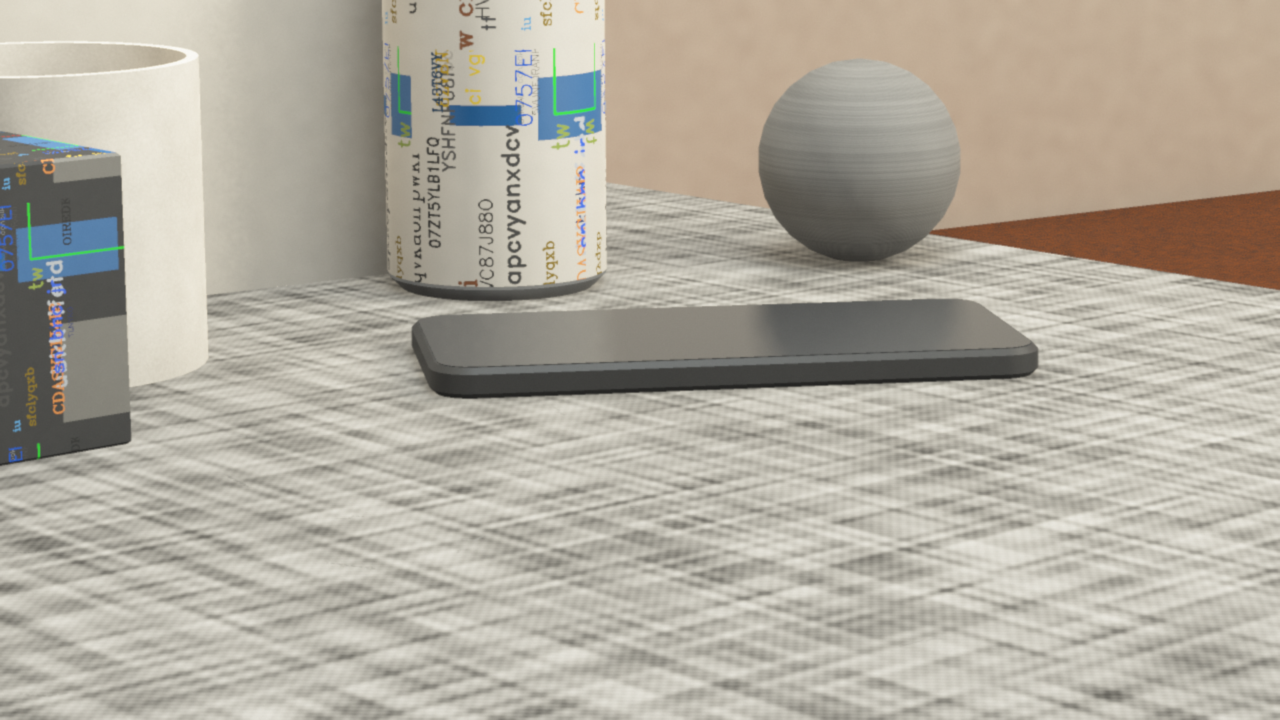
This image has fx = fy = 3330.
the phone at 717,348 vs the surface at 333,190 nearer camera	The phone at 717,348.
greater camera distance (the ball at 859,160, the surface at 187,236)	The ball at 859,160.
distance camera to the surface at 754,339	0.875 meters.
